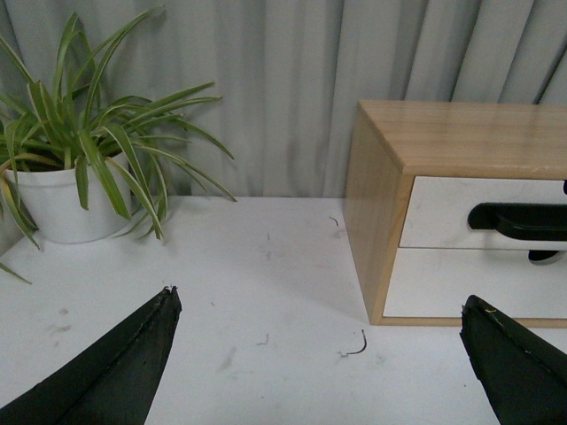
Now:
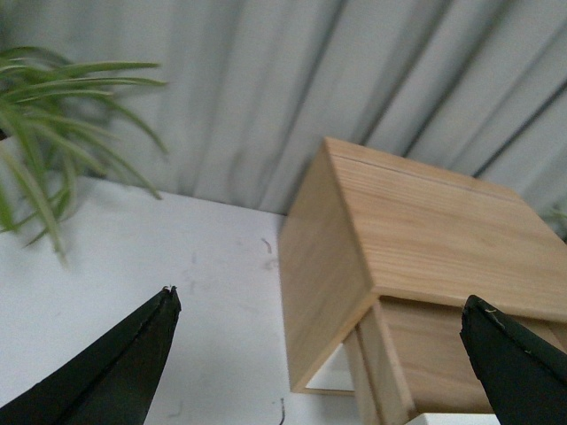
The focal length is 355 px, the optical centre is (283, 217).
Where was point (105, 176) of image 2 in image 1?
[190, 191]
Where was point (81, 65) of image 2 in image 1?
[160, 100]
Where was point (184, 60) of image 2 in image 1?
[232, 75]
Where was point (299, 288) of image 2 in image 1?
[361, 232]
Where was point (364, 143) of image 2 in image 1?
[401, 99]
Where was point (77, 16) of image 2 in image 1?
[153, 65]
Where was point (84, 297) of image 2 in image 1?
[182, 269]
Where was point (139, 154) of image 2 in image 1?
[213, 165]
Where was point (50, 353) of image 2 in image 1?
hidden
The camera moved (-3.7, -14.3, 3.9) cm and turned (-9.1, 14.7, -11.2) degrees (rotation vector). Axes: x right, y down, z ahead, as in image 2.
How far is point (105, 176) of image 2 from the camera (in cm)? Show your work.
Same point in image 1: (190, 191)
Lens distortion: small
With the camera's turn undone = (190, 191) rotated by (9.1, -14.7, 11.2) degrees = (93, 97)
Disparity in y = 97 - 176 = -79 px
Pixels from centre = 97 - 217 = -120 px
Depth = (focal length * move down - pixels from centre * move ahead) / disparity = (355 * (-14.3) - (-120) * 3.9) / (-79) = (-5076.5 - (-468)) / (-79) = -4608.5 / (-79) = 58.3 cm
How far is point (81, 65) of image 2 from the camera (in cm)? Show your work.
Same point in image 1: (160, 100)
Lens distortion: small
With the camera's turn undone = (160, 100) rotated by (9.1, -14.7, 11.2) degrees = (69, -25)
Disparity in y = -25 - 65 = -90 px
Pixels from centre = -25 - 217 = -242 px
Depth = (focal length * move down - pixels from centre * move ahead) / disparity = (355 * (-14.3) - (-242) * 3.9) / (-90) = (-5076.5 - (-943.8)) / (-90) = -4132.7 / (-90) = 45.9 cm
